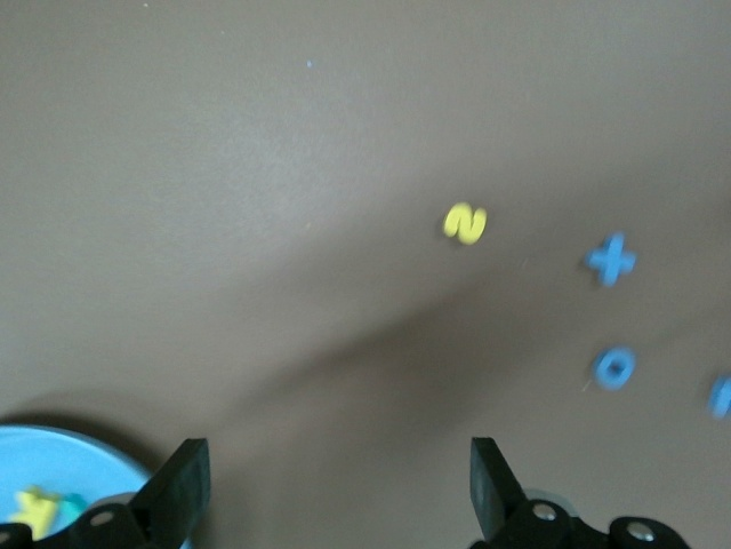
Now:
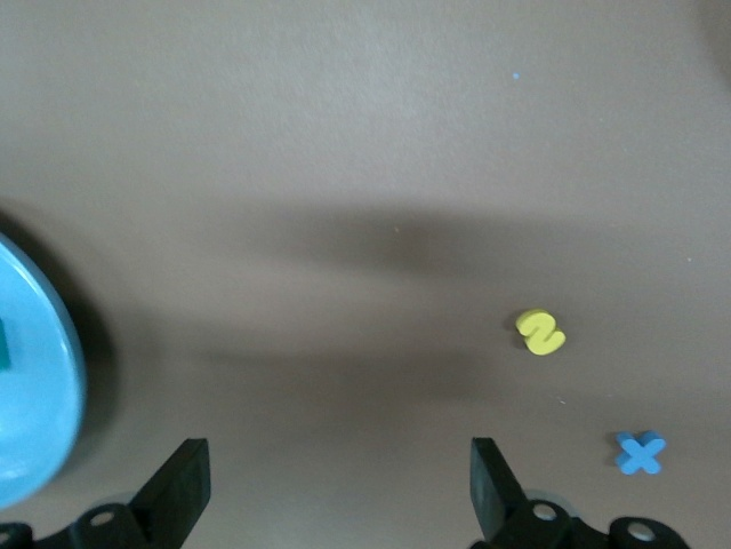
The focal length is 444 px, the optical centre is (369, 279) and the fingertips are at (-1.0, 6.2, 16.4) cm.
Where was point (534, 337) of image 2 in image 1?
[462, 230]
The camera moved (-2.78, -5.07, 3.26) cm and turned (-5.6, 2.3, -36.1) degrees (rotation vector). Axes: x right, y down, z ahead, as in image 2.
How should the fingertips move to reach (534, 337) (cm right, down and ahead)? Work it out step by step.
Same point in image 1: (462, 230)
Lens distortion: small
Without the rotation = (462, 230) rotated by (5.6, -2.3, 36.1) degrees = (470, 248)
Disparity in y = 248 − 337 = -89 px
Pixels from centre = 248 − 279 = -31 px
Depth = (focal length × move down − pixels from centre × move ahead) / disparity = (444 × (-5.07) − (-31) × 3.26) / (-89) = (-2251.08 − (-101.06)) / (-89) = -2150.02 / (-89) = 24.2 cm
Right of the camera = (x − centre x) × depth / focal length = (534 − 369) × 24.2 / 444 = 9.0 cm
Down from the camera = (y − centre y) × depth / focal length = (337 − 279) × 24.2 / 444 = 3.2 cm
From the fingertips = (right, down, depth) − fingertips = (9.0, 3.2, 24.2) − (-1.0, 6.2, 16.4) = (10.0, -3.0, 7.8) cm
Would the fingertips close on that exact spot? no
